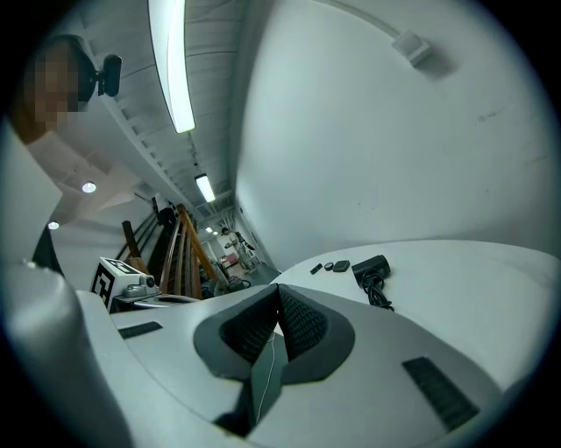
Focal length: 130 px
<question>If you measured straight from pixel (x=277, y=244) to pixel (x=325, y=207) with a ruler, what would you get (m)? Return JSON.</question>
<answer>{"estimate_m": 1.397}</answer>
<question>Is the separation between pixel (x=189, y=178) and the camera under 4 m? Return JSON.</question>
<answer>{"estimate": true}</answer>
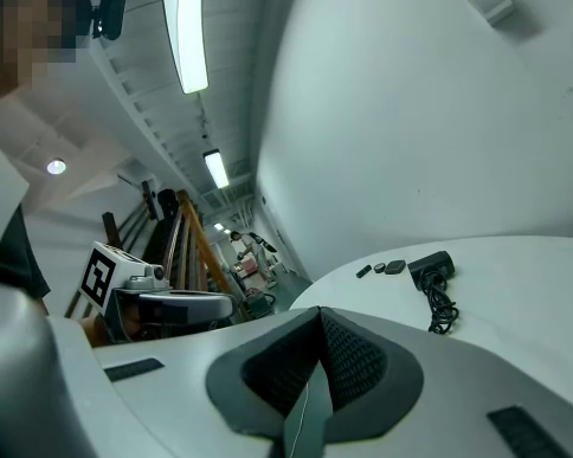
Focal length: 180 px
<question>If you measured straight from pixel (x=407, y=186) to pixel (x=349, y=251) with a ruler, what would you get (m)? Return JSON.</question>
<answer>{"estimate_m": 0.807}</answer>
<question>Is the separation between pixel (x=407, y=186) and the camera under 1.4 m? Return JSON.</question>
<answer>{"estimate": true}</answer>
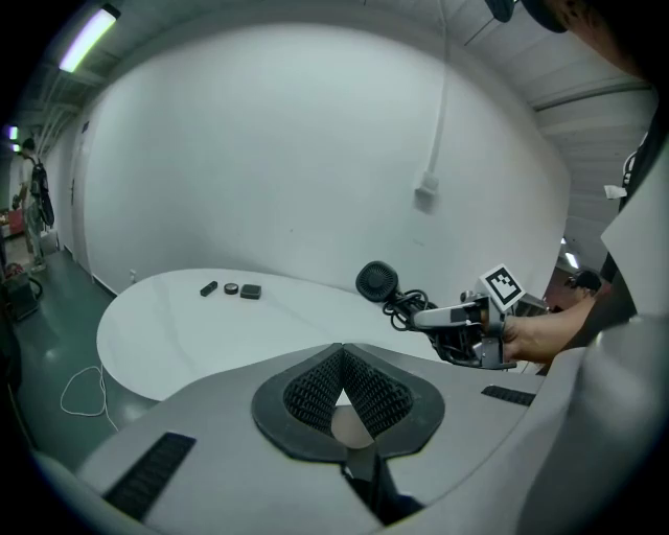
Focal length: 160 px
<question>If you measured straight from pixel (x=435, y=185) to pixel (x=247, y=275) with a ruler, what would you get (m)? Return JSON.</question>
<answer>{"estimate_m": 0.913}</answer>
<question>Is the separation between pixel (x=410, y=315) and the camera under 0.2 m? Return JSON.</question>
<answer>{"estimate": false}</answer>
